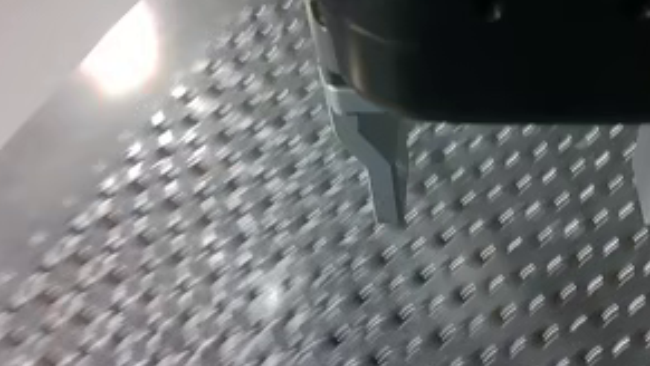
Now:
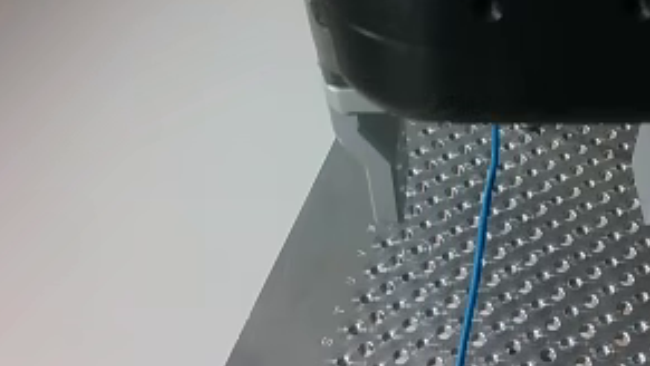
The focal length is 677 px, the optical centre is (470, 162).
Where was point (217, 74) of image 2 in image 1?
out of view
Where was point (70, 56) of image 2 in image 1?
out of view
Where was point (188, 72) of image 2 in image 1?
out of view
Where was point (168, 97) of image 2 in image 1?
out of view
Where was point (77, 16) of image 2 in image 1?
out of view
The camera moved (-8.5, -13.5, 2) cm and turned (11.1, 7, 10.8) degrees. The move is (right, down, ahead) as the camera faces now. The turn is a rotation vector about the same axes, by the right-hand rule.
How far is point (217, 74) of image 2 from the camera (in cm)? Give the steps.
In image 1: out of view, so can't triangulate
Depth by eye ≈ 162.8 cm
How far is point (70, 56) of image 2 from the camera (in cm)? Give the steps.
In image 1: out of view, so can't triangulate
Depth by eye ≈ 165.8 cm
